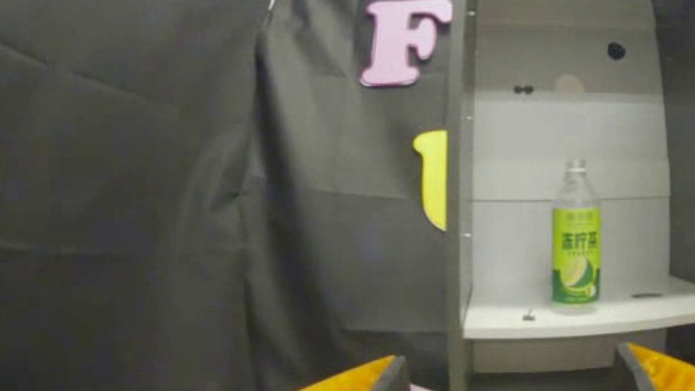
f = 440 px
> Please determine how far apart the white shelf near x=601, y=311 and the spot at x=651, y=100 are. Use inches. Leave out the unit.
18.8
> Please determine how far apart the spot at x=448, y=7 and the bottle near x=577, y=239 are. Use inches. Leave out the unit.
42.1
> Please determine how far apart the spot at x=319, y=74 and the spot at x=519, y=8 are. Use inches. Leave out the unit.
28.7
